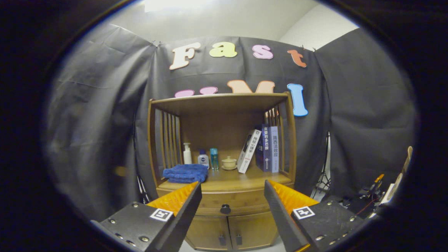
Q1. Estimate depth: the shut drawer at (230, 204). (in inches)
A1. 14.7

Q2. Estimate depth: the countertop at (234, 179). (in inches)
A2. 19.3

Q3. Estimate depth: the spot at (286, 193). (in inches)
A3. 3.9

Q4. Estimate depth: the spot at (227, 215). (in inches)
A4. 14.1

Q5. Estimate depth: the spot at (159, 103). (in inches)
A5. 17.8

